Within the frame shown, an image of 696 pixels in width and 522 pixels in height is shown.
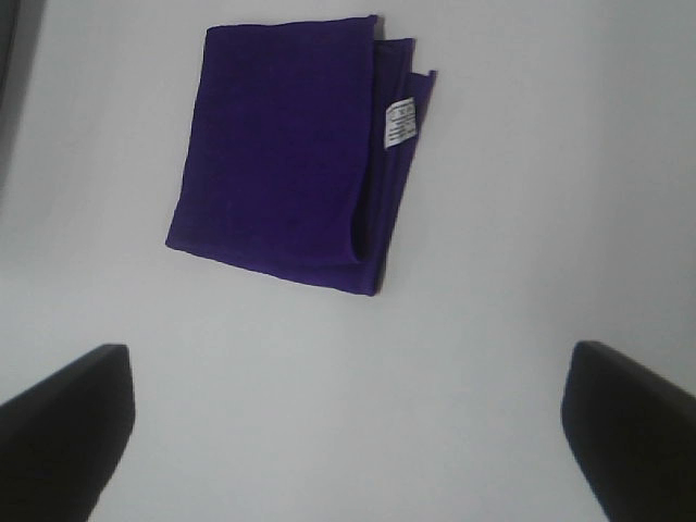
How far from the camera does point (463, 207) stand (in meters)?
0.34

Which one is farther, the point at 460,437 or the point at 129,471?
the point at 129,471

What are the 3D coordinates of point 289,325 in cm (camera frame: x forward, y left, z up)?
(37.3, 4.0, -5.7)

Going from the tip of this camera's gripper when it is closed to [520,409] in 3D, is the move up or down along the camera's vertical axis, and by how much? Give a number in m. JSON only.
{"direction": "down", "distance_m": 0.065}

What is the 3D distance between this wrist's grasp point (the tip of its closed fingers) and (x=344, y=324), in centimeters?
24.0

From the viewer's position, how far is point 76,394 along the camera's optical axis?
99 millimetres

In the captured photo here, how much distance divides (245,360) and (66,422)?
0.959ft

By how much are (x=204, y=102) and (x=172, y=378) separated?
0.20 meters

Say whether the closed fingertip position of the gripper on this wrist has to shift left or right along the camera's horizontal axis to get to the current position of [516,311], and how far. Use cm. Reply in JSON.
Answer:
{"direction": "right", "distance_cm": 9.9}

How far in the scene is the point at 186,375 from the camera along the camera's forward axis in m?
0.40

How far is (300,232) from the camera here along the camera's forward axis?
0.36 m

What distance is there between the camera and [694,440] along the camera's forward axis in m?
0.08

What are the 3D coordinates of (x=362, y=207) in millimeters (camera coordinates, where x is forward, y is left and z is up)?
(349, -9, 23)

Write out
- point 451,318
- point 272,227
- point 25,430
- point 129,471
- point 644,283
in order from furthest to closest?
point 129,471 → point 272,227 → point 451,318 → point 644,283 → point 25,430

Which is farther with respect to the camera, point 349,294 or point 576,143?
point 349,294

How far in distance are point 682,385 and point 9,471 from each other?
0.31m

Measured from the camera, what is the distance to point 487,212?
1.094 feet

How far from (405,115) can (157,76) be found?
21.5cm

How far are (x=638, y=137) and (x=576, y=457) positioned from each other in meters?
0.25

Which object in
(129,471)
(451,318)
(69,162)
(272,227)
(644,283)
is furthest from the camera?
(69,162)

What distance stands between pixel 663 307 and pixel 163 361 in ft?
1.09

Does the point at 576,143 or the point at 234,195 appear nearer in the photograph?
the point at 576,143

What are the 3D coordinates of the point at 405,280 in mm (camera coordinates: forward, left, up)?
(347, -36, -24)

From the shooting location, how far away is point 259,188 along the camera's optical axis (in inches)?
14.80

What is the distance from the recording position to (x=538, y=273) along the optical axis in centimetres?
31.9

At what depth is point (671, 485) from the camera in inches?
3.36

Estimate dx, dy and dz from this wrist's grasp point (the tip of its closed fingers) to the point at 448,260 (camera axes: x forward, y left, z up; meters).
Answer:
(0.218, -0.062, 0.020)
